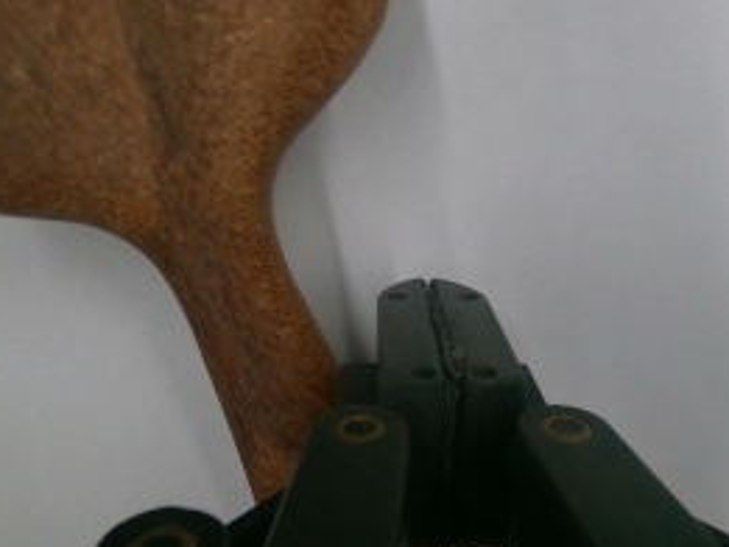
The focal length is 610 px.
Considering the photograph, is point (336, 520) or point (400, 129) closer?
point (336, 520)

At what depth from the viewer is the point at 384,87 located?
11.8 cm

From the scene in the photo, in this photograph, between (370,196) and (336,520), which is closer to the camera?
(336,520)

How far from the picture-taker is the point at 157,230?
0.277ft

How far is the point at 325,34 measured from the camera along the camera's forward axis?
8.2cm

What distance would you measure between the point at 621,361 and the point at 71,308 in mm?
109

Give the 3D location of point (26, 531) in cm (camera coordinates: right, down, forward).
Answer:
(-6.7, 5.1, 11.9)

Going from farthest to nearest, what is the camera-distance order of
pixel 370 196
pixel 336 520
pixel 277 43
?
pixel 370 196 > pixel 277 43 > pixel 336 520

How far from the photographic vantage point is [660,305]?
0.12 meters

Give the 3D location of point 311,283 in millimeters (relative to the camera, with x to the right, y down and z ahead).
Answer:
(-10, 2, 118)

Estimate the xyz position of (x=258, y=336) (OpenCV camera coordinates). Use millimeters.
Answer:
(-15, 9, 86)

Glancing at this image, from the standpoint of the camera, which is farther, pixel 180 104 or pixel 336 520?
pixel 180 104

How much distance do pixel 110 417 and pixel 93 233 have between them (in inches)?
1.42

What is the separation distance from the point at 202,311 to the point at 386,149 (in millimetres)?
51

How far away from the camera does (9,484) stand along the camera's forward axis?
4.67 inches

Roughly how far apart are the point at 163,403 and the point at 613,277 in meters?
0.09

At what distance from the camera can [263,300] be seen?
0.282ft

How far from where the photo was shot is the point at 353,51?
0.08 m

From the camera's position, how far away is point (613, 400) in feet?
0.39

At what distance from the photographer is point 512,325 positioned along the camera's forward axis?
0.12m

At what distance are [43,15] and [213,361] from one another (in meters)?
0.05

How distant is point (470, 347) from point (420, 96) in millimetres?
57

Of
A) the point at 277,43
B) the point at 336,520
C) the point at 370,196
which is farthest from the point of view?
the point at 370,196
